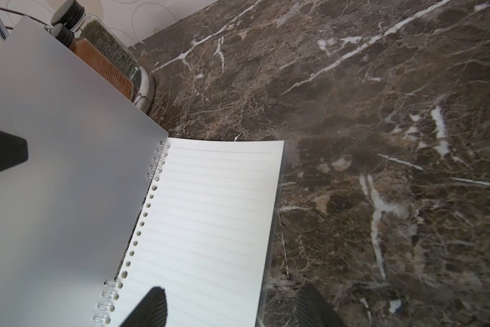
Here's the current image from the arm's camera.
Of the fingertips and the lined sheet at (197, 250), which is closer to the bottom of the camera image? the fingertips
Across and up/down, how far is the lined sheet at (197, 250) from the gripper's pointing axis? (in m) 0.034 left and 0.079 down
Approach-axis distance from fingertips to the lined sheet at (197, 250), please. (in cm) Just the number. 10.1
